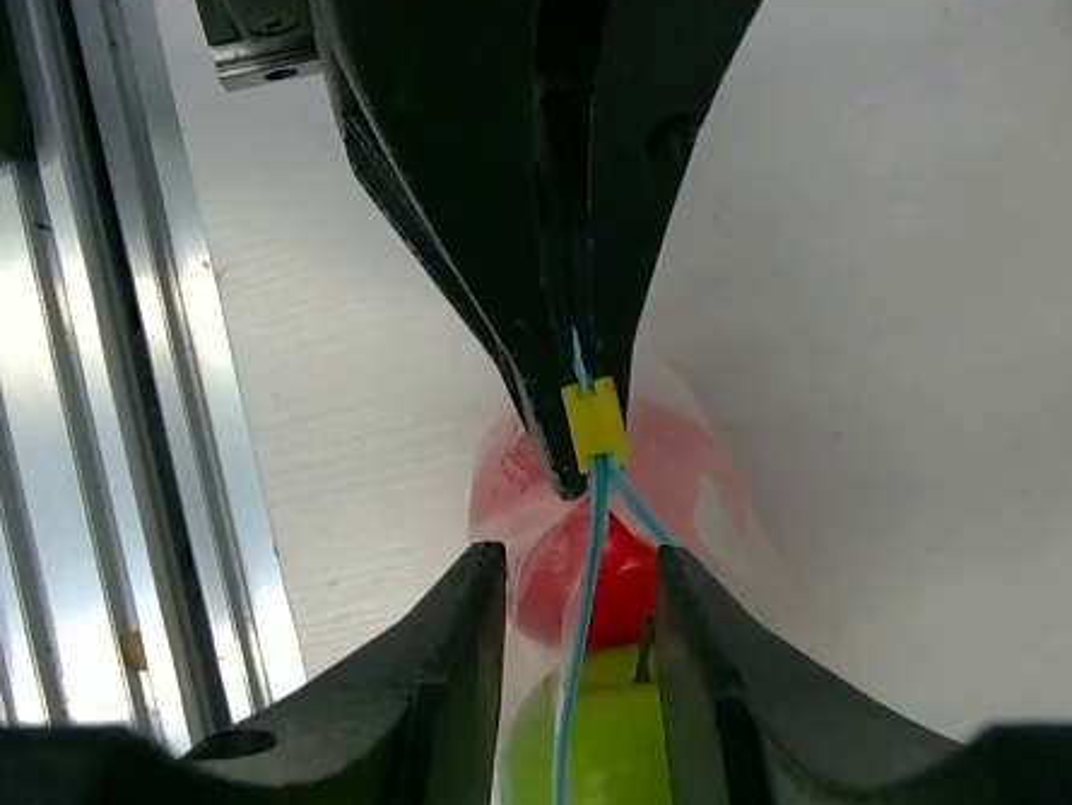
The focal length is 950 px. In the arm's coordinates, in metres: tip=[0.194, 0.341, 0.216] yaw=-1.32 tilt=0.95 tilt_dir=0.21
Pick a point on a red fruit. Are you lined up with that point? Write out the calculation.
Red fruit: at (622, 610)
Going straight down, the gripper lands at: (548, 537)
Error right in the image ≈ 0.019 m
Error up in the image ≈ -0.018 m
Image right, in the arm's axes = (cos(yaw), sin(yaw)) = (cos(-1.32), sin(-1.32)) = (0.248, -0.969)
Image up, in the arm's axes = (-sin(yaw), cos(yaw)) = (0.969, 0.248)
Move = error right × image right + error up × image up = 0.019 × (0.248, -0.969) + (-0.018) × (0.969, 0.248) = (-0.013, -0.023) m
New position = tip + move = (0.194, 0.341) + (-0.013, -0.023) = (0.181, 0.318) m
Distance to move = √((-0.013)² + (-0.023)²) = 0.026 m
Lined up (within 0.02 m)? 0.026 ≥ 0.02, so no
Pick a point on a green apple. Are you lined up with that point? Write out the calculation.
Green apple: at (617, 786)
Going straight down, the gripper lands at: (548, 537)
Error right in the image ≈ 0.013 m
Error up in the image ≈ -0.055 m
Image right, in the arm's axes = (cos(yaw), sin(yaw)) = (cos(-1.32), sin(-1.32)) = (0.248, -0.969)
Image up, in the arm's axes = (-sin(yaw), cos(yaw)) = (0.969, 0.248)
Move = error right × image right + error up × image up = 0.013 × (0.248, -0.969) + (-0.055) × (0.969, 0.248) = (-0.050, -0.026) m
New position = tip + move = (0.194, 0.341) + (-0.050, -0.026) = (0.144, 0.315) m
Distance to move = √((-0.050)² + (-0.026)²) = 0.056 m
Lined up (within 0.02 m)? 0.056 ≥ 0.02, so no
